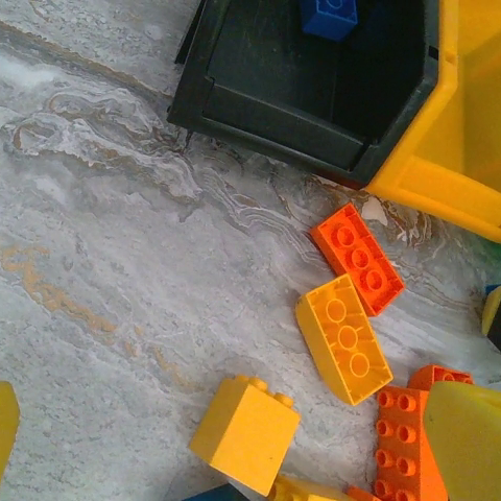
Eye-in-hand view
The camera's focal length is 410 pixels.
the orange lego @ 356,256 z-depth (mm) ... 252
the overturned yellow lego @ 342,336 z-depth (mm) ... 228
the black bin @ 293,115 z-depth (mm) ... 211
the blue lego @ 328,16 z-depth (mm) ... 262
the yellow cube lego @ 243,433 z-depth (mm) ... 181
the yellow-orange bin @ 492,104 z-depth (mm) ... 304
